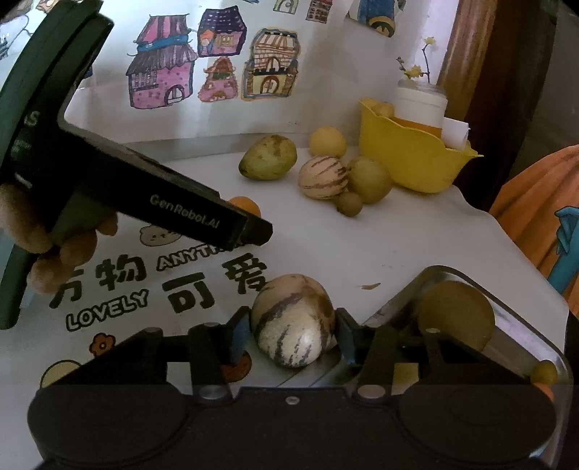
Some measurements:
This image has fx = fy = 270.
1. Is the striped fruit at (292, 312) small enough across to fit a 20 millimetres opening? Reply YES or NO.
NO
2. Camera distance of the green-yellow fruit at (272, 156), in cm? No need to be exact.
Its depth is about 28 centimetres.
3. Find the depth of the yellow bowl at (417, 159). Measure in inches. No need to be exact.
The depth is 13 inches.
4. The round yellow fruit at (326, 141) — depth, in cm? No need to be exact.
I'd estimate 36 centimetres.
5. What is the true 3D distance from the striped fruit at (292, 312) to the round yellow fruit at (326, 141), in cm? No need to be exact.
About 30 centimetres, straight-line.
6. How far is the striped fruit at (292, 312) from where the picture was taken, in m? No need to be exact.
It's about 0.13 metres away.
